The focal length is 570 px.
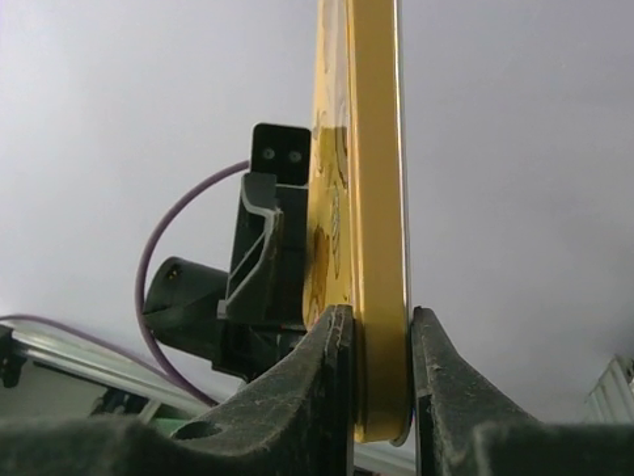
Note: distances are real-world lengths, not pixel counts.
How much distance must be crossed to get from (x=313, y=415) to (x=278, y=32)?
65.5 centimetres

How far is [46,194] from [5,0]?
0.810 feet

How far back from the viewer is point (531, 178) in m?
0.68

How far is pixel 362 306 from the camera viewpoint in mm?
131

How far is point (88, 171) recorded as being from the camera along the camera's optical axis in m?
0.81

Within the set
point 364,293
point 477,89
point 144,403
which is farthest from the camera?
point 144,403

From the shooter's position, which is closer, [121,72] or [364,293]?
[364,293]

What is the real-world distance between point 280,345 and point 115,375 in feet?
1.96

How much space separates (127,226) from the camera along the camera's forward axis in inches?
32.99

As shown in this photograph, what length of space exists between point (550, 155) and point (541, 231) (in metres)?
0.10

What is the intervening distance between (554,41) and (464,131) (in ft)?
0.47

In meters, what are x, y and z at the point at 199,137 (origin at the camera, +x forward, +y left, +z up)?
(0.756, 0.145, 0.128)

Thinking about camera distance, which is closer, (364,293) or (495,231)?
(364,293)

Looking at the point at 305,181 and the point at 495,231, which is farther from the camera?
the point at 495,231

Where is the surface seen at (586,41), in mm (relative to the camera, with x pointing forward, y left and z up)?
(603, -302, 222)

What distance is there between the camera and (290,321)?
13.00 inches

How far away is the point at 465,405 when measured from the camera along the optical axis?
7.9 centimetres

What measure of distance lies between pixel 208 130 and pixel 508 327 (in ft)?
1.58

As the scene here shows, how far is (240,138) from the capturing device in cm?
74.2

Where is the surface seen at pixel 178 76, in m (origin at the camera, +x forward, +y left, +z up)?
(0.730, 0.165, 0.197)

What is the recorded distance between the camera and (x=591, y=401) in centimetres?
78.1

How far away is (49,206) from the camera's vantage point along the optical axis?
33.63 inches

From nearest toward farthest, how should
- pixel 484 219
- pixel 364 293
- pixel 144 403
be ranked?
pixel 364 293
pixel 484 219
pixel 144 403
